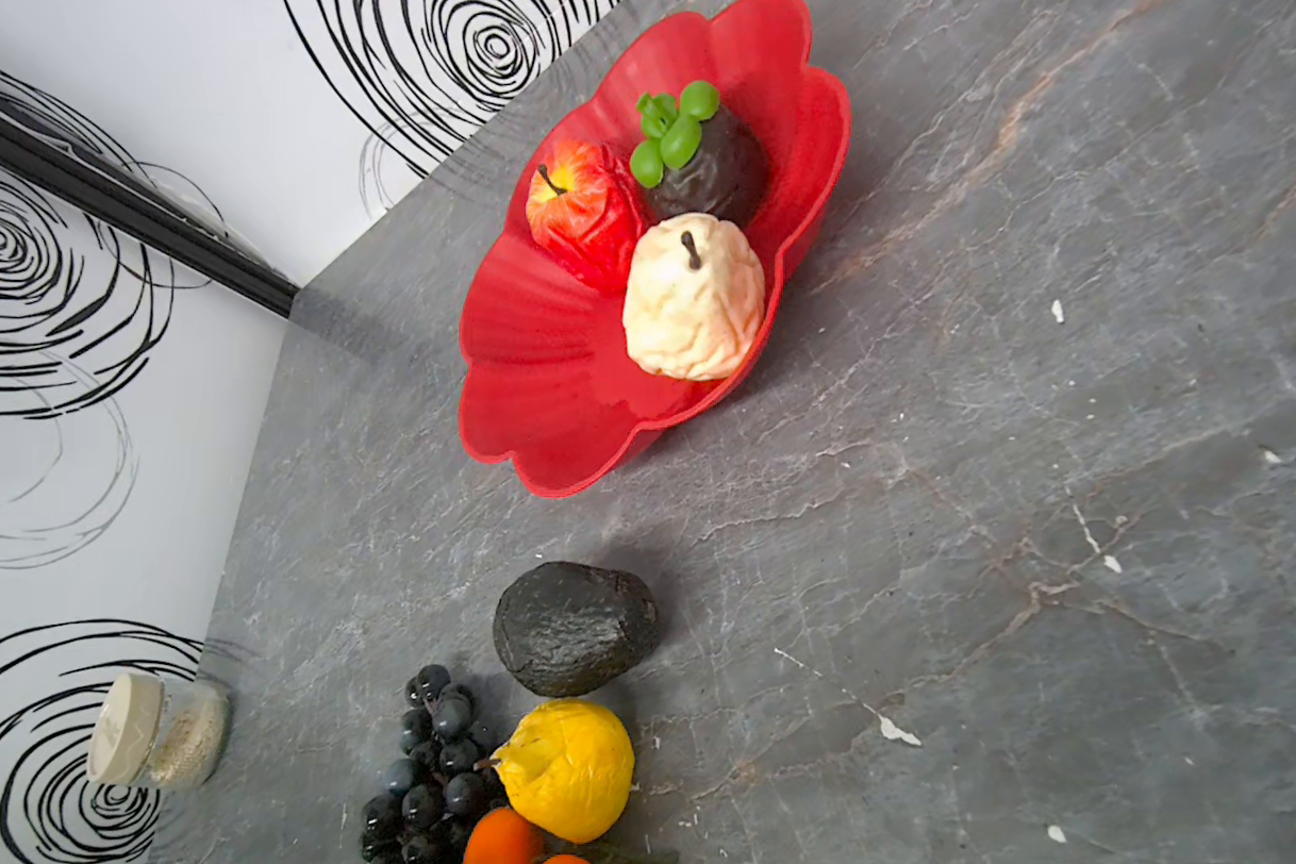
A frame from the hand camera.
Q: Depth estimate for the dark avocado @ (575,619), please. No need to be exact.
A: The dark avocado @ (575,619) sits about 29 centimetres away.
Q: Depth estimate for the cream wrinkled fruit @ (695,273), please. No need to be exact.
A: The cream wrinkled fruit @ (695,273) sits about 27 centimetres away.
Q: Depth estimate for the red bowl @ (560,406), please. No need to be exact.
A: The red bowl @ (560,406) sits about 41 centimetres away.
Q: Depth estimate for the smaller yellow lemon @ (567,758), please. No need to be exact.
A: The smaller yellow lemon @ (567,758) sits about 29 centimetres away.
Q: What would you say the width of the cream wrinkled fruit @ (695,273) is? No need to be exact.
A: I'd put it at 6 centimetres.
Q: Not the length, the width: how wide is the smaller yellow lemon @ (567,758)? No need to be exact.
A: Somewhere near 5 centimetres.
